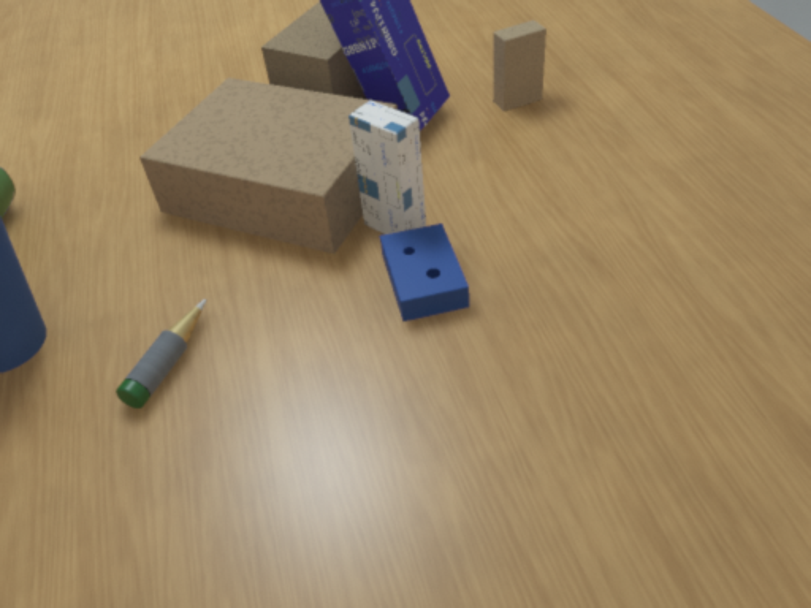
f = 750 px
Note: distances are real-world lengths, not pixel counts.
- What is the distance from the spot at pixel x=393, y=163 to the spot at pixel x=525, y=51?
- Roughly 20.6 cm
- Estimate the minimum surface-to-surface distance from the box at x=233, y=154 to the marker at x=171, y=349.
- Roughly 7.8 cm
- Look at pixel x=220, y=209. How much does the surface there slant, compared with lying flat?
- Roughly 90°
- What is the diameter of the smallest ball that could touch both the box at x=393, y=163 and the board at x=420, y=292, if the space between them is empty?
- Roughly 0.5 cm
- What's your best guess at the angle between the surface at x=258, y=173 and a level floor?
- Roughly 2°
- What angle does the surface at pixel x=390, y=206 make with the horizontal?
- Roughly 90°
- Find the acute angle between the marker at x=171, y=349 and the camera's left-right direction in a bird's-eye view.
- Roughly 69°
